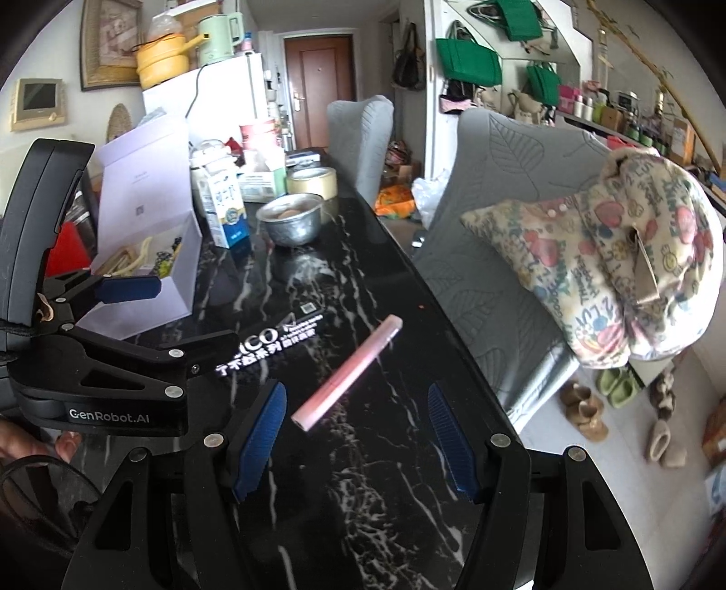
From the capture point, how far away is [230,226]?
39.1 centimetres

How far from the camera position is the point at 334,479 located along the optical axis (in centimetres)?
16.8

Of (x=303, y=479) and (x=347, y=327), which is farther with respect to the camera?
(x=347, y=327)

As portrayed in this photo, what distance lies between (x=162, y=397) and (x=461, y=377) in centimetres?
21.6

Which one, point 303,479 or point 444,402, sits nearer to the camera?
point 444,402

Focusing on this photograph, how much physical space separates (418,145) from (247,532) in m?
2.360

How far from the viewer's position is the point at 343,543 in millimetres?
133

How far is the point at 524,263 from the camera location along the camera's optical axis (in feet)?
0.847

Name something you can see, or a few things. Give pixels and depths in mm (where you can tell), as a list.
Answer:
- pink tube (349, 371): 219 mm
- black box (277, 341): 245 mm
- floral cushion (612, 253)
- red container (68, 245)

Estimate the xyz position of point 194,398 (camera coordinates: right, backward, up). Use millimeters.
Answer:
(-148, -215, -81)

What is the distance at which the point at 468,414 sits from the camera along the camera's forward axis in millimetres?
89

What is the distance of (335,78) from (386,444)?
416.8 cm

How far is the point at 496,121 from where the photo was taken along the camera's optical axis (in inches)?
14.64

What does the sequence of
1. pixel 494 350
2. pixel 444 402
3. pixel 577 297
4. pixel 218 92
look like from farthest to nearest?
pixel 218 92
pixel 494 350
pixel 577 297
pixel 444 402

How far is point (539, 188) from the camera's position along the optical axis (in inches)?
12.58

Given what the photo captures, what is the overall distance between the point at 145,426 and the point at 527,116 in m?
2.608

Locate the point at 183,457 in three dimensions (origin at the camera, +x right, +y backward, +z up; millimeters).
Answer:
(-55, -67, -47)

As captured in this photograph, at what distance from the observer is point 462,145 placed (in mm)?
436
